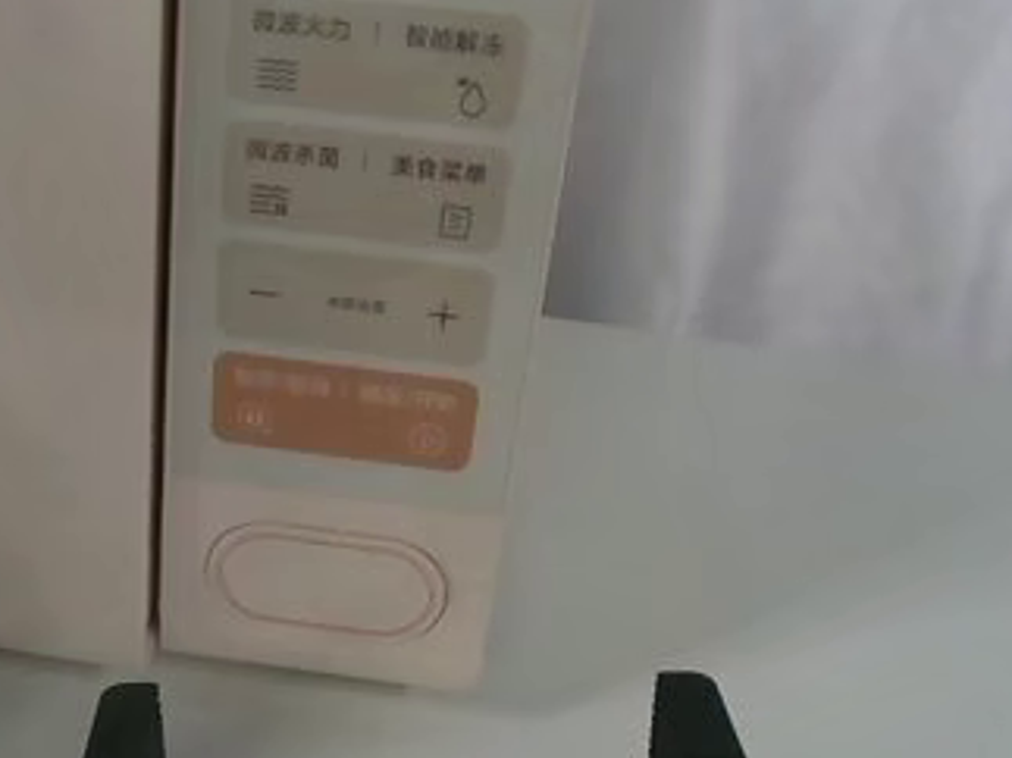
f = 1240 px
### What does the orange key at 327,402 measure lengthwise?
5.9 cm

### Compute the depth of the button at 327,584 in camera coordinates.
29.5 cm

### Measure the button at 327,584 for me, longest side.
5.8 cm

### How far away does the orange key at 327,402 sit from the point where this was shot?
27.5 cm

